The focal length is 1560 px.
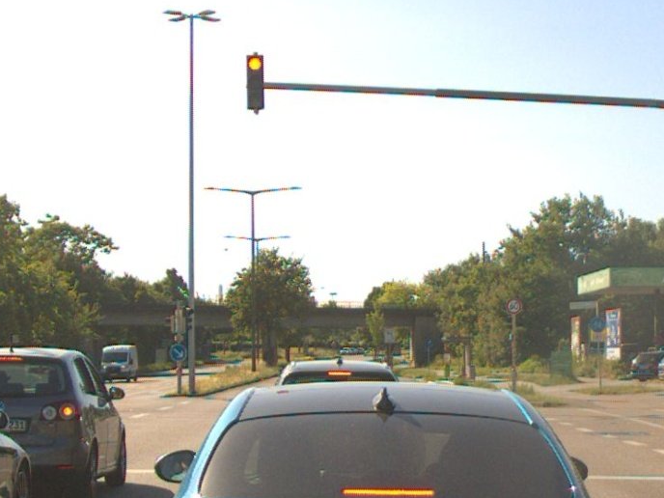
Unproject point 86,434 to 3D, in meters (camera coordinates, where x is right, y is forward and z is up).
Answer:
(-2.50, 15.86, -1.80)

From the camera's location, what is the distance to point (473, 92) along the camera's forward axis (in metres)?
24.9

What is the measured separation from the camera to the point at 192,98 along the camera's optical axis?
62.1 m

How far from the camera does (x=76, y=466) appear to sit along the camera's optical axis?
15.7 m

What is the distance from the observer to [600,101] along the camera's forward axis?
2489 centimetres

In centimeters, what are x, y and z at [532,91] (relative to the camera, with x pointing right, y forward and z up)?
(317, 2479, 237)

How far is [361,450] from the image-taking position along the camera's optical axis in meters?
4.75

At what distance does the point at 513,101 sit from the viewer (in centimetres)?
2474

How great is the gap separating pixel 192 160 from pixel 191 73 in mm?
3270

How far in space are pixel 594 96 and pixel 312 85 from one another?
4.48 metres

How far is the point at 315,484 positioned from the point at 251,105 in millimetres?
20167

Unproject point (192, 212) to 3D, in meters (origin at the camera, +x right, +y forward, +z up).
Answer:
(-5.47, 61.78, 1.35)

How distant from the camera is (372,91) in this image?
81.6 ft

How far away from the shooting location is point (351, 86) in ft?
81.7

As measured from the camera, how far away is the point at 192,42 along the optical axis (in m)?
62.2

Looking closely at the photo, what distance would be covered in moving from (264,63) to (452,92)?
2975mm
